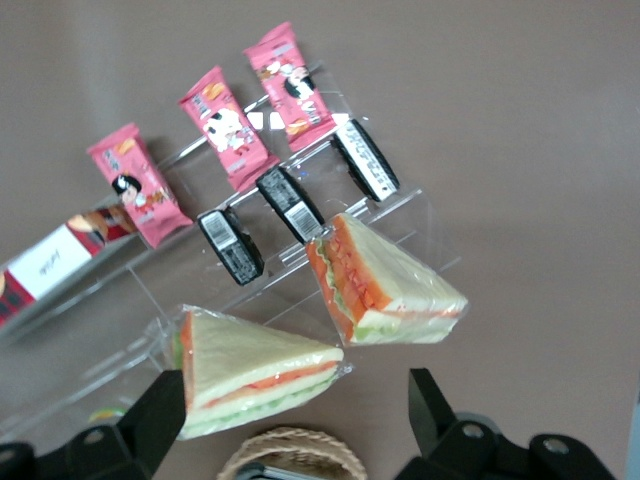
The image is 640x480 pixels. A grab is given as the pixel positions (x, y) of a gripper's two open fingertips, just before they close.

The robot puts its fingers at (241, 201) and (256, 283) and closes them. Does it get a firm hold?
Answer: Yes

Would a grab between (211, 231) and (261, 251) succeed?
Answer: No

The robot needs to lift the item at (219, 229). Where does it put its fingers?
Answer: [[214, 254], [259, 228]]

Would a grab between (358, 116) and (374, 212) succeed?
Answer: No

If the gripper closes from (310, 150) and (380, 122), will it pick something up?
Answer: Yes

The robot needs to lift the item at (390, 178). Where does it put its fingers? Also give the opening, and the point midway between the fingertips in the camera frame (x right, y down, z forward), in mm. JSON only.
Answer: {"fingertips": [[340, 182], [387, 149]], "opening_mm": 54, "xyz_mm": [37, -70, 363]}

